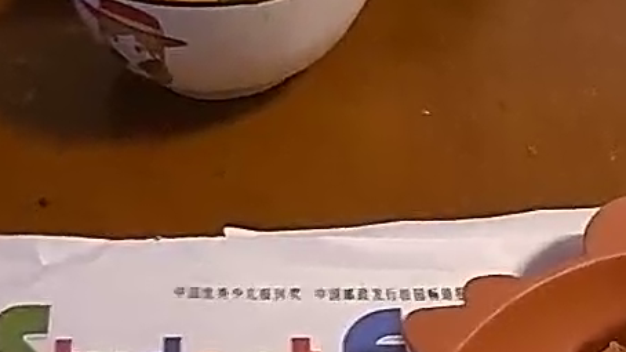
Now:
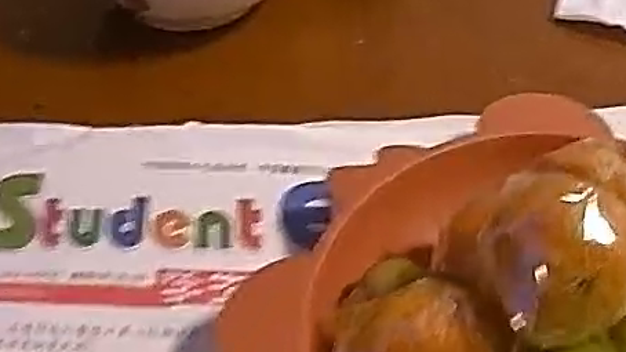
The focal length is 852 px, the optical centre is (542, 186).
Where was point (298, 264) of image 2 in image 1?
out of view
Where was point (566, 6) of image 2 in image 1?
out of view
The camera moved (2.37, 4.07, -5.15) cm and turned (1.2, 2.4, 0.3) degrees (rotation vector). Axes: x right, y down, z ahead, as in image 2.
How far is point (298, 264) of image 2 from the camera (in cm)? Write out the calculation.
Match in image 1: out of view, so can't triangulate
Depth ≈ 22.5 cm
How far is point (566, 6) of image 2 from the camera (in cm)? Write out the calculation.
Match in image 1: out of view, so can't triangulate
Depth ≈ 39.9 cm
